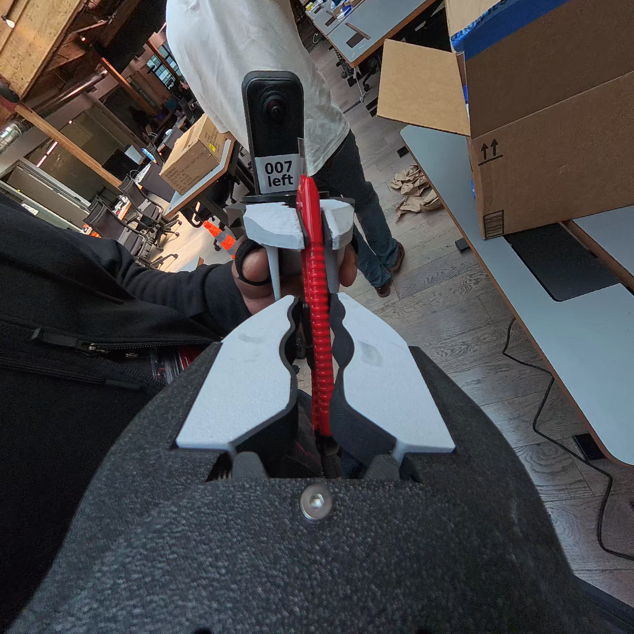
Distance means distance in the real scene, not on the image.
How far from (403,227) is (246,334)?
192.9 cm

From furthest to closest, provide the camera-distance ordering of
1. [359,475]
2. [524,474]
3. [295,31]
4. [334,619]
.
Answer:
1. [295,31]
2. [359,475]
3. [524,474]
4. [334,619]

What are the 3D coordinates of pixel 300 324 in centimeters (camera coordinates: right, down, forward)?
(-0.8, 0.4, 13.6)

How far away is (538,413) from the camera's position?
3.164ft

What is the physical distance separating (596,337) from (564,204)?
277mm

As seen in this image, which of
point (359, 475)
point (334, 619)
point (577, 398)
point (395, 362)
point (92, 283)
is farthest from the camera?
point (577, 398)

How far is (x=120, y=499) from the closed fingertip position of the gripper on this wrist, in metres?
0.11

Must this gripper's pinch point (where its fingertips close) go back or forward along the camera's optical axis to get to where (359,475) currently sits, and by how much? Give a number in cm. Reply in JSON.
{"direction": "back", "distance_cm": 3.4}

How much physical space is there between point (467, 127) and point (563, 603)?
625mm

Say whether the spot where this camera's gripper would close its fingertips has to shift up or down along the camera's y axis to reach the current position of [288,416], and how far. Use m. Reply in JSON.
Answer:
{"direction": "down", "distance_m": 0.036}

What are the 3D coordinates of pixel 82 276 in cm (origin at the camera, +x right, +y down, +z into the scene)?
(-23.3, -4.0, 26.4)

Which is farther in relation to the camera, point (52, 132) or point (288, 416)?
point (52, 132)

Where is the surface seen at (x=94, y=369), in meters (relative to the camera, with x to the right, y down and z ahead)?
(-0.198, 0.047, 0.237)

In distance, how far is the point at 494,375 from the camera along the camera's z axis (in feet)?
3.67

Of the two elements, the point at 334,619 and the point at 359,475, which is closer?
the point at 334,619

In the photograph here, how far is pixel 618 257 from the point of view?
491 millimetres

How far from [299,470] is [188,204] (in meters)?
2.66

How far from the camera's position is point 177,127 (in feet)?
14.07

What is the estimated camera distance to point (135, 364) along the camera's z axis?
0.839 feet

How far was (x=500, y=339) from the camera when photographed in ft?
3.85

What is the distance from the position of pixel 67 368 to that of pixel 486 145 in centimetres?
65.8

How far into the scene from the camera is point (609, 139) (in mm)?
430

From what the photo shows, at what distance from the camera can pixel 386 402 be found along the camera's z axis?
0.07m

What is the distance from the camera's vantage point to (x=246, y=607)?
38 mm

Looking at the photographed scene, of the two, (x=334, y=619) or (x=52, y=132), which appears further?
(x=52, y=132)

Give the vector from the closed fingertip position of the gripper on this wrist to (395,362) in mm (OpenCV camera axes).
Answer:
(26, 24, -56)

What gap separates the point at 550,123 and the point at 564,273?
0.894ft
